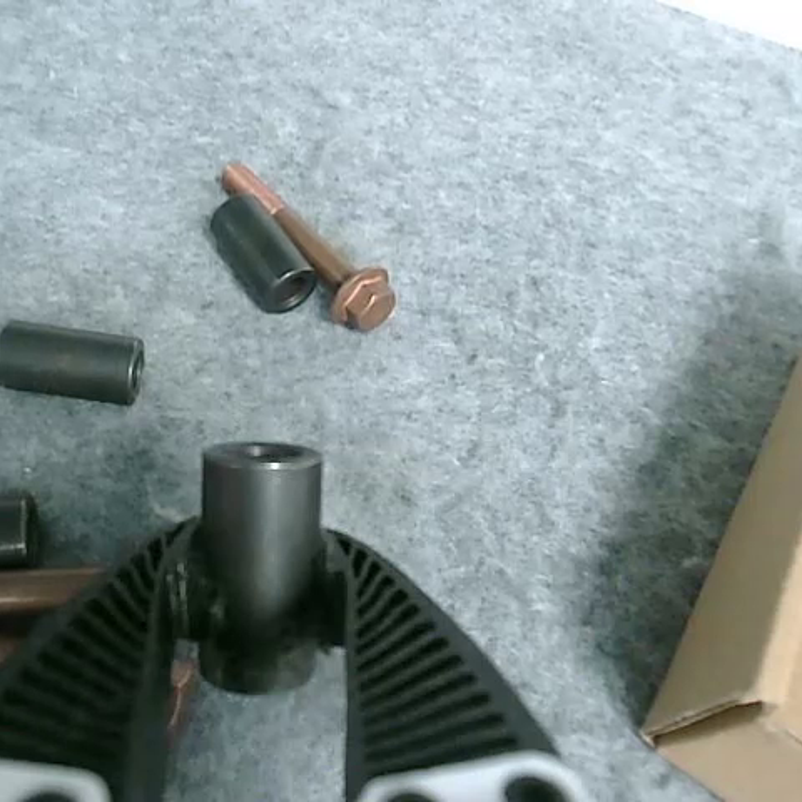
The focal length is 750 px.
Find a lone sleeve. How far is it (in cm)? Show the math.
Location: (72, 361)
Edge pixels: (63, 397), (73, 329)
Apparent span = sqrt((73 - 63)^2 + (397 - 329)^2) = 69 px
Actual span ≈ 1.7 cm
Depth = focal length * actual span / apparent span = 750 * 1.7 / 69 = 18.5 cm
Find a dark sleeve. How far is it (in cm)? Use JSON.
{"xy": [261, 553], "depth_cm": 11.3}
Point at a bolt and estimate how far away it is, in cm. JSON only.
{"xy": [306, 249], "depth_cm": 21.9}
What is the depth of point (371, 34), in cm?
30.2
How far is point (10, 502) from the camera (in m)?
0.162
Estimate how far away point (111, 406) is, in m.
0.192
